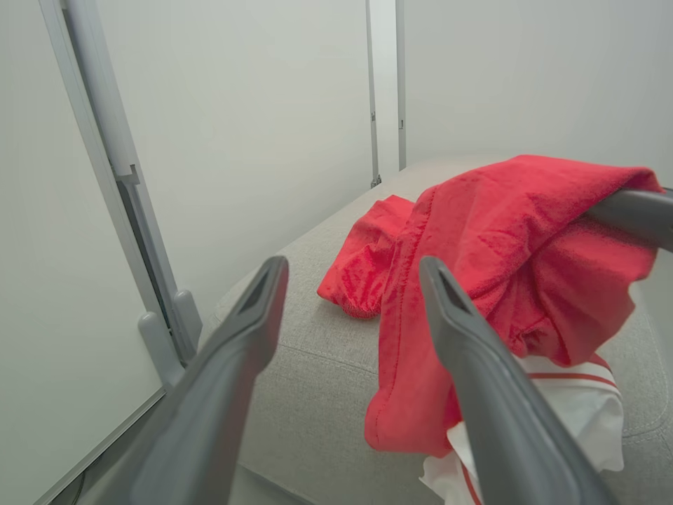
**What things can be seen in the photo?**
Red cloths, a white cloth with red stripes, a grey bar, a grey surface, pale panels with grey and white posts, and two grey gripper fingers.

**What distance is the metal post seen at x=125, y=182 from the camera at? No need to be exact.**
approximately 0.60 m

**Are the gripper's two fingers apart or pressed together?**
Spread apart

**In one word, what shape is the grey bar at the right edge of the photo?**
Cylindrical

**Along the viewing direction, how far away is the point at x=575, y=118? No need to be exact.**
approximately 1.01 m

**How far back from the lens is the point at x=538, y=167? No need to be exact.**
approximately 0.16 m

